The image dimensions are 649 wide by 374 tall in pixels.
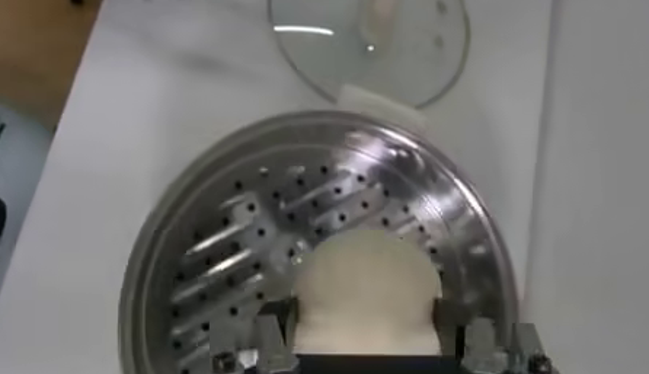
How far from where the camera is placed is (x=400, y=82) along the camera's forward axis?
65.1 cm

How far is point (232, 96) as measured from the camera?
59.4 cm

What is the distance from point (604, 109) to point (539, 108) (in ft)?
0.416

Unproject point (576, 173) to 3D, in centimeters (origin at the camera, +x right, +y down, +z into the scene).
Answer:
(31.8, -1.6, 59.4)

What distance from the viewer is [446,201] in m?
0.420

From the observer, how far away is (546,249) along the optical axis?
61.3cm

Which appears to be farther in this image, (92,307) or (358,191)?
(92,307)

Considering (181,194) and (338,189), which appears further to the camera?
(338,189)

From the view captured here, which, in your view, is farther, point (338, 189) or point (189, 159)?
point (189, 159)

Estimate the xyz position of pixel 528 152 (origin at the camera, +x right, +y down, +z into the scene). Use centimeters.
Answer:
(29.1, -4.9, 67.4)

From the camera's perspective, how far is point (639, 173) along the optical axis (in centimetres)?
49.3

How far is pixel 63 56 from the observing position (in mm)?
1313

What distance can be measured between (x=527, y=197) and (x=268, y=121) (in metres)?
0.439

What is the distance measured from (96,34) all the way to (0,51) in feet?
3.017

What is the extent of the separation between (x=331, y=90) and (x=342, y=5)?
0.417ft

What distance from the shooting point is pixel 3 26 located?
129.8cm

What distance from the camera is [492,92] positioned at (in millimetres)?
683
